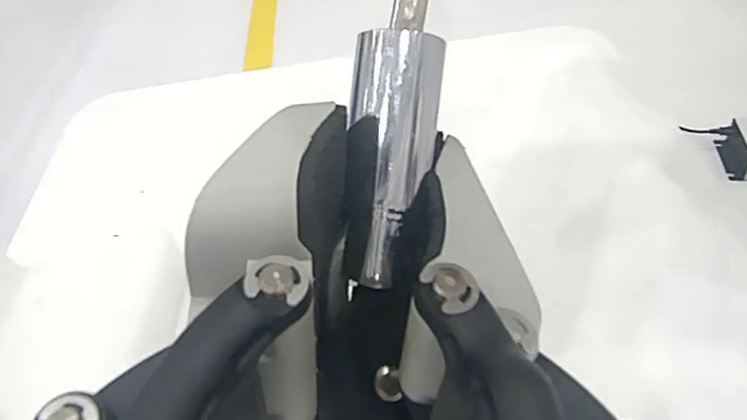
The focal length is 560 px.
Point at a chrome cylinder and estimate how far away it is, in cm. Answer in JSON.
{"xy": [398, 66], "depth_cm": 11.6}
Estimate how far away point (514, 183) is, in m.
0.46
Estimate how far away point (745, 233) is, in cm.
38.9
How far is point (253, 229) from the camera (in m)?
0.10
